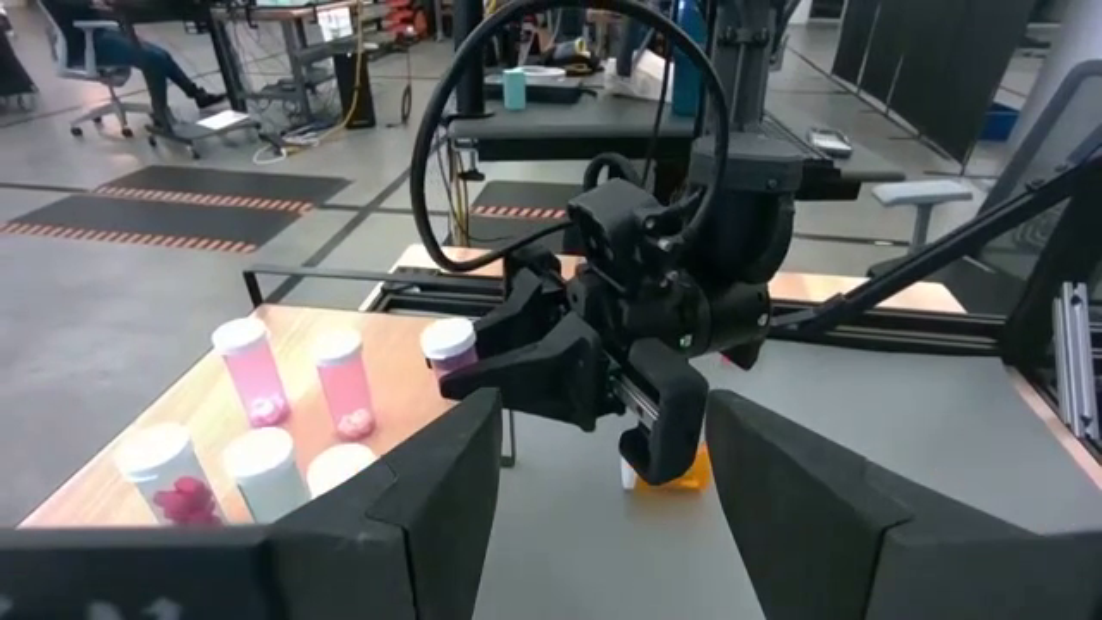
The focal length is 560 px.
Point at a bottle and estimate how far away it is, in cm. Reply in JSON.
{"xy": [238, 338], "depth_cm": 30.3}
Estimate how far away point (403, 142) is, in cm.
388.0
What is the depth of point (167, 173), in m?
3.379
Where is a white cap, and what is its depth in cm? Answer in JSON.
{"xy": [450, 334], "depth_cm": 28.3}
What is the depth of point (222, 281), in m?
2.374
